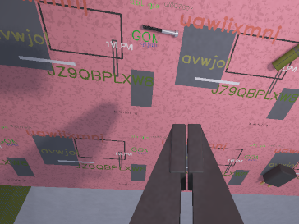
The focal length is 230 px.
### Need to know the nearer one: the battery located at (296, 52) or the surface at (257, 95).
The battery located at (296, 52).

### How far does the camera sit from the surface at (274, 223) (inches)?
Roughly 85.9 inches.

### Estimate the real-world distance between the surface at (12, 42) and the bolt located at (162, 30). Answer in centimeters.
Roughly 13.7 centimeters.

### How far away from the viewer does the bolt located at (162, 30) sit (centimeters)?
Roughly 20.2 centimeters.

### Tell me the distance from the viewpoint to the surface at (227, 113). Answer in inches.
Roughly 10.6 inches.

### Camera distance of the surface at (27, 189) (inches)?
Roughly 65.4 inches.

